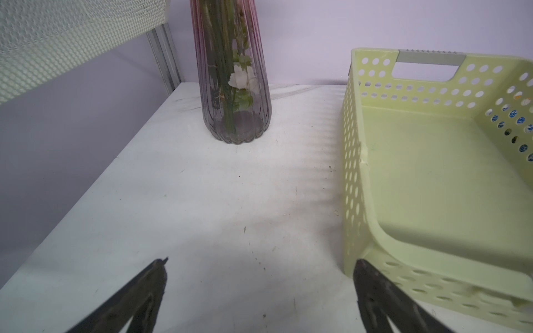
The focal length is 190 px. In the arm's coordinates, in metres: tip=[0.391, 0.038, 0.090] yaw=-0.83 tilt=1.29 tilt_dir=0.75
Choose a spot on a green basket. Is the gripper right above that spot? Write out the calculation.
Green basket: pixel (437, 199)
Where the gripper would land: (267, 306)
Error right in the picture ≈ 0.180 m
Error up in the picture ≈ 0.084 m
Picture right, in the arm's axes = (cos(yaw), sin(yaw)) = (cos(-0.83), sin(-0.83)) = (0.675, -0.738)
Picture up, in the arm's axes = (-sin(yaw), cos(yaw)) = (0.738, 0.675)
Move = error right × picture right + error up × picture up = 0.180 × (0.675, -0.738) + 0.084 × (0.738, 0.675) = (0.183, -0.076) m
Goal = tip + move = (0.391, 0.038) + (0.183, -0.076) = (0.574, -0.038) m
Distance to move = √(0.183² + (-0.076)²) = 0.198 m
Lined up (within 0.02 m)? 0.198 ≥ 0.02, so no
